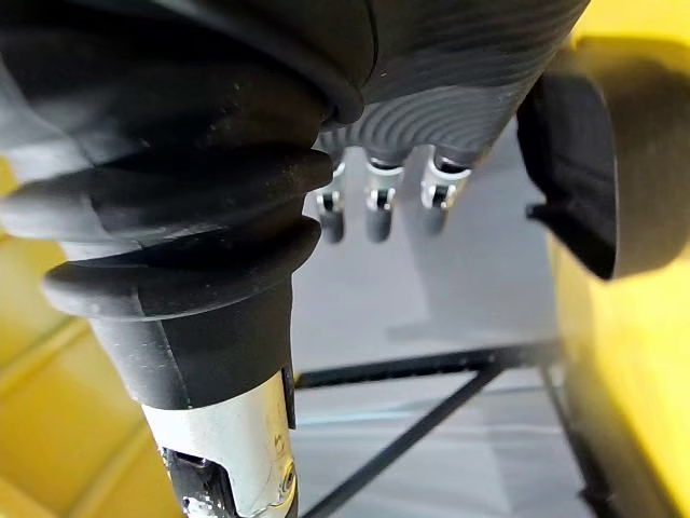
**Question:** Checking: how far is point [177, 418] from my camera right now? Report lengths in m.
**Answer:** About 0.071 meters

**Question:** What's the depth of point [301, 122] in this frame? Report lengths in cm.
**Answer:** About 6.3 centimeters

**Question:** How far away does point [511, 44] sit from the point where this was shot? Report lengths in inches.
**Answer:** About 2.5 inches

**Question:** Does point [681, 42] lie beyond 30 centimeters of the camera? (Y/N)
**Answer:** N

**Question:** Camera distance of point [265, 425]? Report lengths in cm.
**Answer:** About 7.7 centimeters

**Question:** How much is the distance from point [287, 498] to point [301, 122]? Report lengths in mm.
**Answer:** About 92 millimeters

